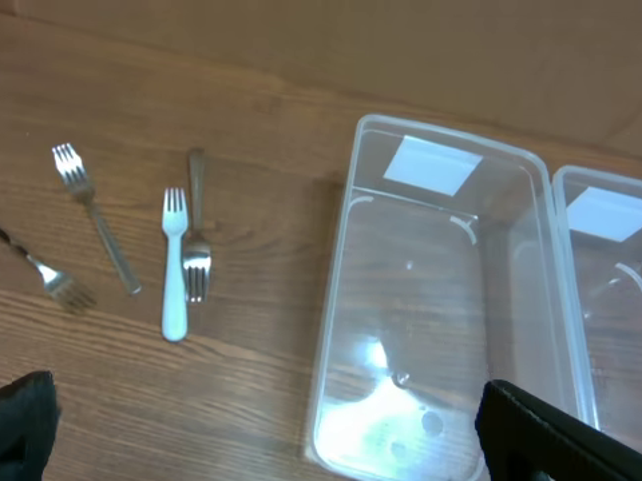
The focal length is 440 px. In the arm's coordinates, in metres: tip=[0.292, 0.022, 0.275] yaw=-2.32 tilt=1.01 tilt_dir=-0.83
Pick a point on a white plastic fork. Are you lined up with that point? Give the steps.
White plastic fork: at (175, 211)
Spot straight below the gripper: (221, 473)
Gap right in the image ≈ -0.064 m
Gap up in the image ≈ 0.237 m
Image right, in the arm's axes = (cos(yaw), sin(yaw)) = (cos(-2.32), sin(-2.32)) = (-0.681, -0.732)
Image up, in the arm's axes = (-sin(yaw), cos(yaw)) = (0.732, -0.681)
Move = gap right × image right + gap up × image up = -0.064 × (-0.681, -0.732) + 0.237 × (0.732, -0.681) = (0.217, -0.115) m
New position = tip + move = (0.292, 0.022) + (0.217, -0.115) = (0.509, -0.093) m
Length of the move = √(0.217² + (-0.115)²) = 0.246 m
Lined up (within 0.02 m)? 0.246 ≥ 0.02, so no
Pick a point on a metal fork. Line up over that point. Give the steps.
Metal fork: at (68, 161)
Spot straight below the gripper: (221, 473)
Gap right in the image ≈ -0.181 m
Gap up in the image ≈ 0.287 m
Image right, in the arm's axes = (cos(yaw), sin(yaw)) = (cos(-2.32), sin(-2.32)) = (-0.681, -0.732)
Image up, in the arm's axes = (-sin(yaw), cos(yaw)) = (0.732, -0.681)
Move = gap right × image right + gap up × image up = -0.181 × (-0.681, -0.732) + 0.287 × (0.732, -0.681) = (0.333, -0.063) m
New position = tip + move = (0.292, 0.022) + (0.333, -0.063) = (0.625, -0.041) m
Length of the move = √(0.333² + (-0.063)²) = 0.339 m
Lined up already (within 0.02 m)? 0.339 ≥ 0.02, so no
